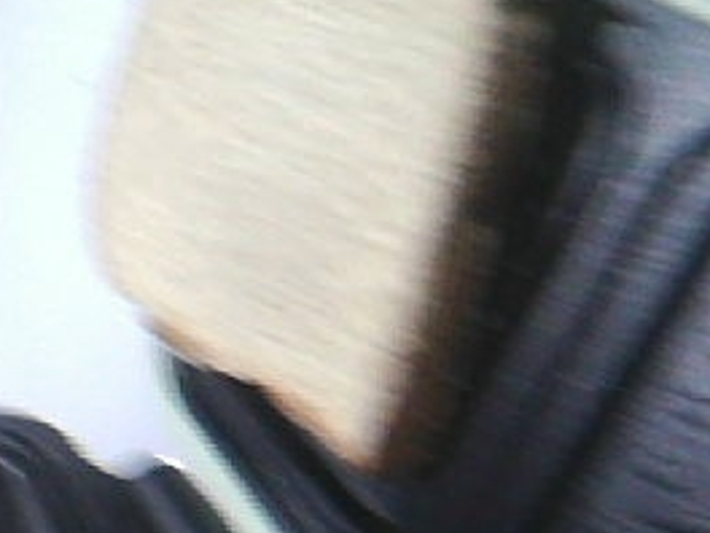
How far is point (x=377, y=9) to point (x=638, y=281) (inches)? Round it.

About 3in.

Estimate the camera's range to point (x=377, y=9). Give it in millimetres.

256mm or so.

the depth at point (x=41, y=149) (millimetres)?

Point (x=41, y=149) sits about 569mm away.

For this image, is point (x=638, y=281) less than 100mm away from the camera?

no

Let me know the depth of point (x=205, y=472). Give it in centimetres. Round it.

Its depth is about 34cm.

